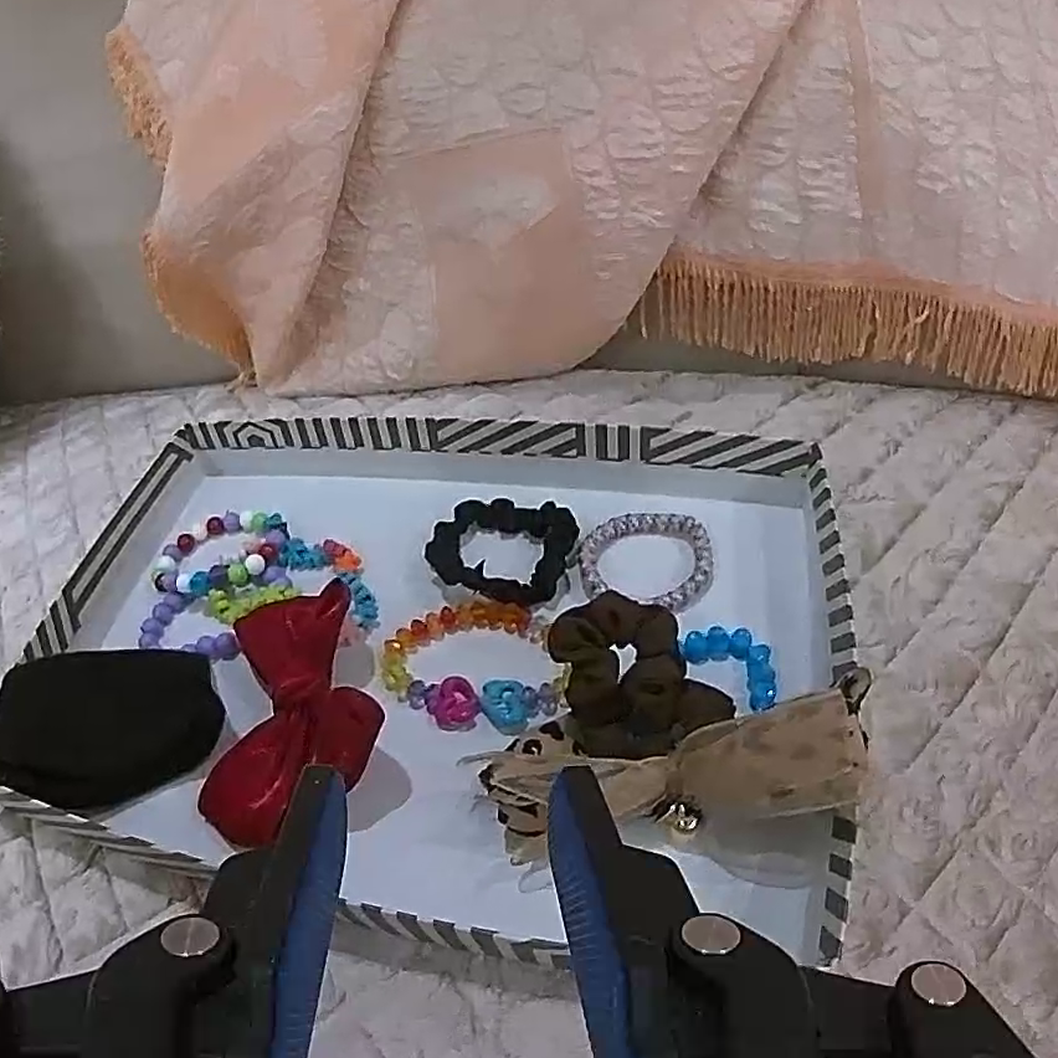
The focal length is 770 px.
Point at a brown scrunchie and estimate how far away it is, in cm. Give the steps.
Location: (645, 710)
Edge pixels: (567, 707), (679, 647)
Apparent span = sqrt((679 - 567)^2 + (707 - 647)^2) = 127 px
Actual span ≈ 4.2 cm
Distance from the camera = focal length * actual span / apparent span = 770 * 4.2 / 127 = 25.5 cm
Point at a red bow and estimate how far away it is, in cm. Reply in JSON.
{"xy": [319, 722], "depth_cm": 26.2}
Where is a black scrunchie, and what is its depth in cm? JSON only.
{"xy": [548, 525], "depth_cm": 32.9}
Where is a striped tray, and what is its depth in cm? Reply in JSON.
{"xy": [430, 873], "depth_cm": 24.8}
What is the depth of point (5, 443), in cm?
53.2
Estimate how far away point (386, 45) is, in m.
0.341
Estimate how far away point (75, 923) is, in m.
0.254
